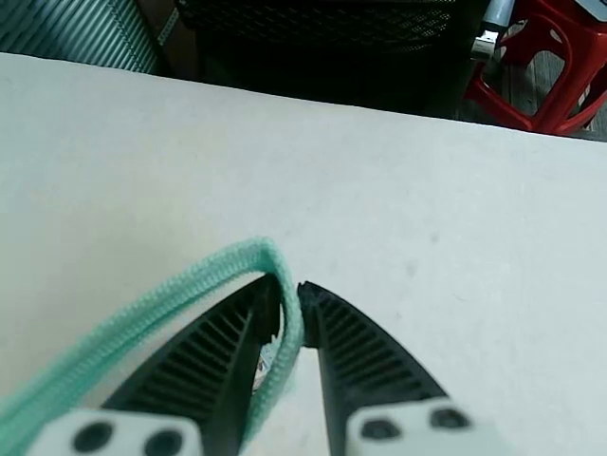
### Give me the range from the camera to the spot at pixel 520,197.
0.296 meters

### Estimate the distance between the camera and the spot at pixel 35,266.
0.298 meters

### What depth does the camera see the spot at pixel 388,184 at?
0.302 meters

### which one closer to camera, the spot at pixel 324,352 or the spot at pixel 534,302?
The spot at pixel 324,352

